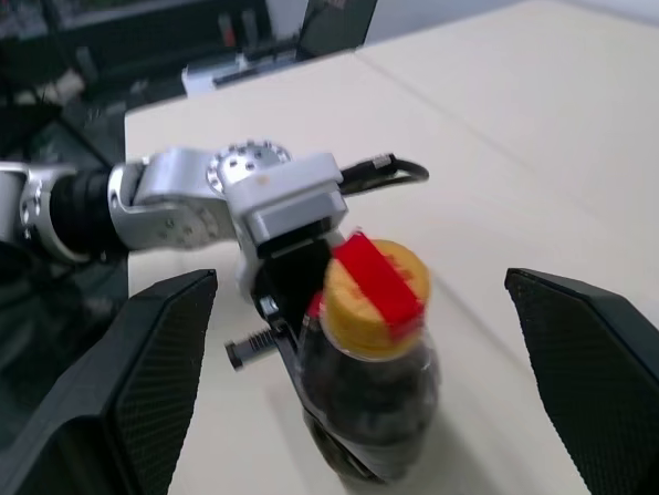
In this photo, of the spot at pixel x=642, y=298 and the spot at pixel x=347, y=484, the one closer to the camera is the spot at pixel x=347, y=484.
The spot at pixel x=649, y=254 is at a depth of thirty-three centimetres.
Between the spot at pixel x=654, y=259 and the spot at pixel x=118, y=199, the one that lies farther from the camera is the spot at pixel x=654, y=259.
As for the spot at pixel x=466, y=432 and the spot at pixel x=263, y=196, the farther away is the spot at pixel x=466, y=432.
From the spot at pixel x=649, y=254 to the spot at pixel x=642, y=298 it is five centimetres.
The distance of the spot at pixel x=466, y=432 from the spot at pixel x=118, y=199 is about twenty-five centimetres.
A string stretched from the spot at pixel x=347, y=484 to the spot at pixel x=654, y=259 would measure twenty-seven centimetres.
